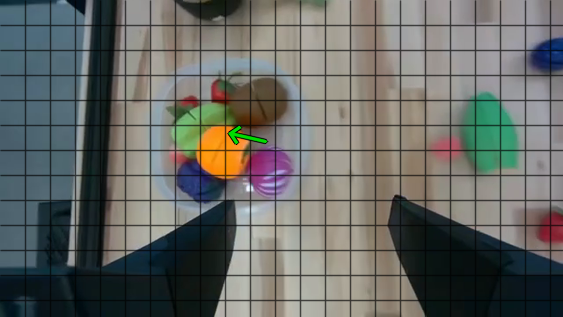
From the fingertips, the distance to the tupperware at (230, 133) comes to 7 in.
